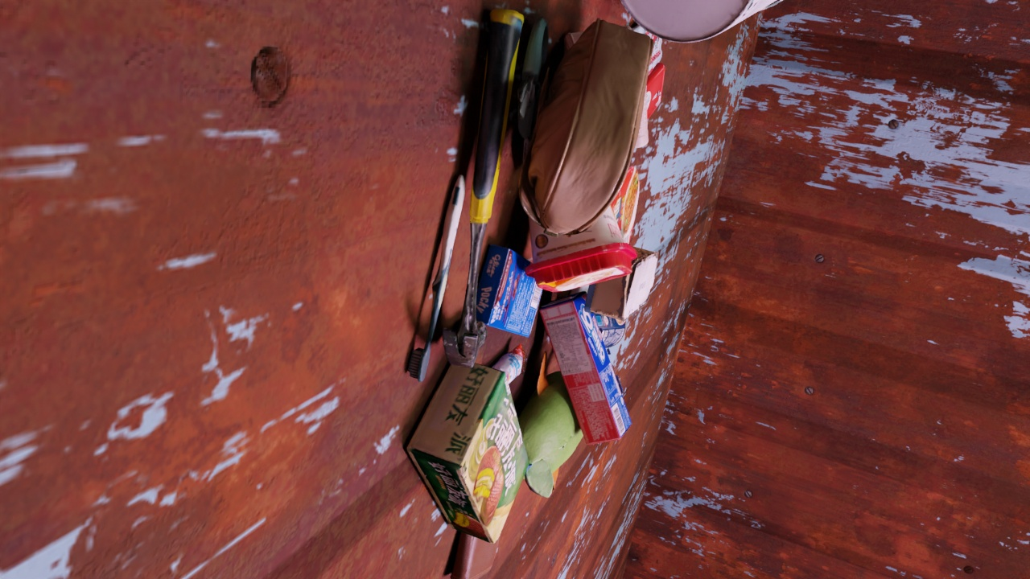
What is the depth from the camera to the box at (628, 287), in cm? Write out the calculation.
Opposite edges: (589, 311), (657, 255)
Actual size across the view ~ 12.1 cm
Size in pixels = sqrt((657 - 589)**2 + (311 - 255)**2) = 88 px
Focal length ~ 740 px
Depth = focal length * actual size / size in pixels = 740 * 12.1 / 88 = 101.8 cm
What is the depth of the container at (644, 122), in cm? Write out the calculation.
Opposite edges: (568, 32), (647, 144)
Actual size across the view ~ 15.4 cm
Size in pixels = sqrt((647 - 568)**2 + (144 - 32)**2) = 137 px
Depth = focal length * actual size / size in pixels = 740 * 15.4 / 137 = 83.2 cm
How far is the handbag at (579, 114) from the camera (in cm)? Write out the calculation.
Opposite edges: (613, 23), (559, 234)
Actual size across the view ~ 20.7 cm
Size in pixels = sqrt((613 - 559)**2 + (234 - 23)**2) = 218 px
Depth = focal length * actual size / size in pixels = 740 * 20.7 / 218 = 70.3 cm
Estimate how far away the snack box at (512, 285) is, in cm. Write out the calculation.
Opposite edges: (512, 249), (491, 327)
Actual size across the view ~ 9.2 cm
Size in pixels = sqrt((512 - 491)**2 + (327 - 249)**2) = 81 px
Depth = focal length * actual size / size in pixels = 740 * 9.2 / 81 = 84.0 cm
